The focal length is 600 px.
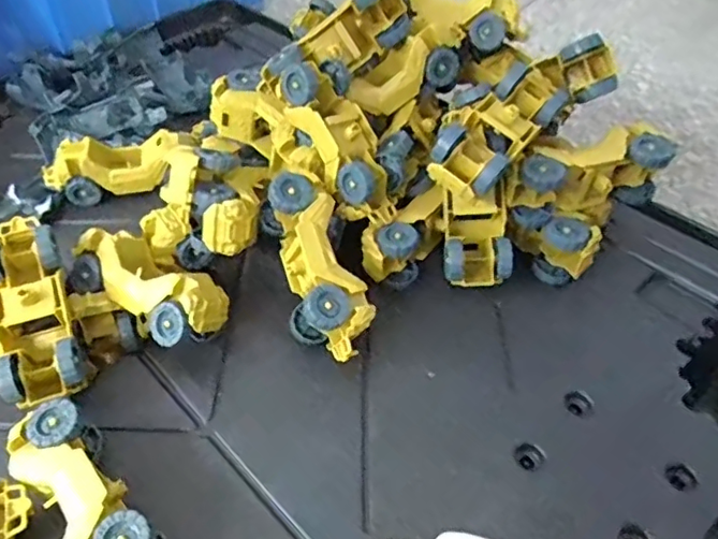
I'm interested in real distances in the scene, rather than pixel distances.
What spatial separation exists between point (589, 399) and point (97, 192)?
548mm

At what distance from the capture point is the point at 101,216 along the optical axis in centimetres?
68.0

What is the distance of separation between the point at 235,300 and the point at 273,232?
7.8 centimetres

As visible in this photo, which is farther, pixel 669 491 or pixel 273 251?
pixel 273 251

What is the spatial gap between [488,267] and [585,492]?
0.689 feet

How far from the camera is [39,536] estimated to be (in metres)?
0.427

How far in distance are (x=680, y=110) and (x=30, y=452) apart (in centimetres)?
95.0

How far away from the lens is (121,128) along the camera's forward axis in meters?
0.741

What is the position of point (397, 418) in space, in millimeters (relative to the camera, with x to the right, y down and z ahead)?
(32, 125, 510)

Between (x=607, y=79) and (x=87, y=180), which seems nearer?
(x=607, y=79)

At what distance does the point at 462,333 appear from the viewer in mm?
563

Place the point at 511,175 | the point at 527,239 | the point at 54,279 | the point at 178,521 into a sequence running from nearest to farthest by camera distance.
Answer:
the point at 178,521 < the point at 54,279 < the point at 511,175 < the point at 527,239

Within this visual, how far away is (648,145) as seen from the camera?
558 mm

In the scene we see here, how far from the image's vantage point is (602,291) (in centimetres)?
59.5

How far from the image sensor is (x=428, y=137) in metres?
0.640

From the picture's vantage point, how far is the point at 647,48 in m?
0.990

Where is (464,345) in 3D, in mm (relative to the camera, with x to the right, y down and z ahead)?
(95, 69, 557)

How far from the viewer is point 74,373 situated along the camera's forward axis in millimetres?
465

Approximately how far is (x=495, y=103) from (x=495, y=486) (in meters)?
0.332

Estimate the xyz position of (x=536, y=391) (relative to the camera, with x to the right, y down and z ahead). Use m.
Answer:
(0.152, 0.105, 0.529)

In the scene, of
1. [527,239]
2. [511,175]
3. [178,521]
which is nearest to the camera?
[178,521]

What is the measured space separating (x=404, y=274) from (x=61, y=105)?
1.580 feet

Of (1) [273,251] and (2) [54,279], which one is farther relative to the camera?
(1) [273,251]
